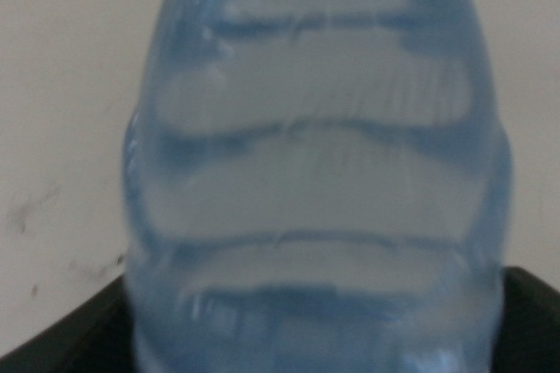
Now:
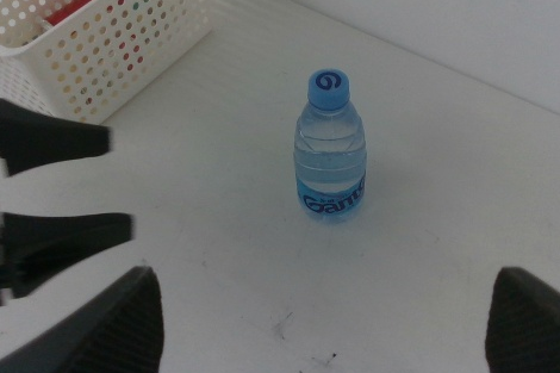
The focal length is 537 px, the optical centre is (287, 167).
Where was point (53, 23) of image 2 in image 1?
out of view
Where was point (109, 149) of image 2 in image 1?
moved
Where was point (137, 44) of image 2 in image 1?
out of view
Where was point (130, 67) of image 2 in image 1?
out of view
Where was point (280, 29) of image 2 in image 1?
out of view
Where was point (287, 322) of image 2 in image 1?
[52, 200]
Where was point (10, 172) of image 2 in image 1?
moved
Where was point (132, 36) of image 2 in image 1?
out of view
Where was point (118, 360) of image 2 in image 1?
on the gripper
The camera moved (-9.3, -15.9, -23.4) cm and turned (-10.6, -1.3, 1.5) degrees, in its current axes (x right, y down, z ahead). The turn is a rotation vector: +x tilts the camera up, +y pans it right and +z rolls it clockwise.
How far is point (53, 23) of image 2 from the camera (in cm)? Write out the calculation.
In image 1: out of view, so can't triangulate
Depth by eye ≈ 69.1 cm
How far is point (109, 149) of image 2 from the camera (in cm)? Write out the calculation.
In image 1: it moved, so can't triangulate
Depth by eye ≈ 37.1 cm
